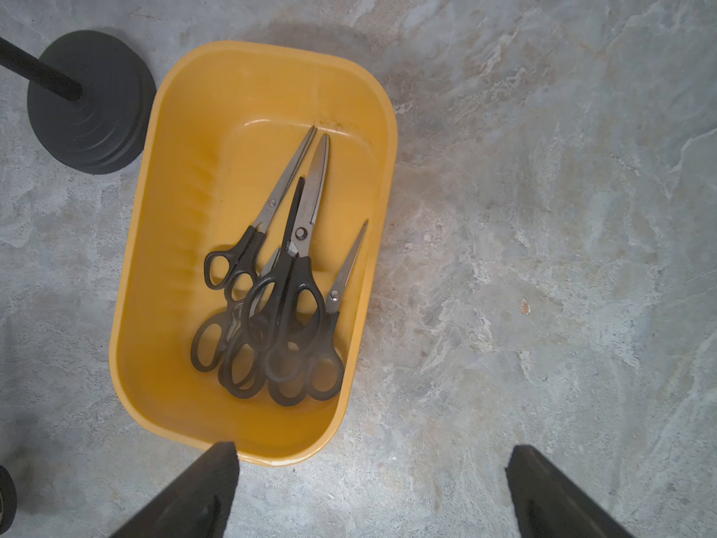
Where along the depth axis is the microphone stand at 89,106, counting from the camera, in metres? Roughly 0.279 metres.
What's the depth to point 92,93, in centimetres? Approximately 28.0 centimetres.
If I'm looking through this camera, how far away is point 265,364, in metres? Around 0.243 metres.
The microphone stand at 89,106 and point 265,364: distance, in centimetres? Looks like 25.9 centimetres.
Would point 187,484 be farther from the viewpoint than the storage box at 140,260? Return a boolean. False
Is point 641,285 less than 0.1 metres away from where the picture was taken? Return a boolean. False
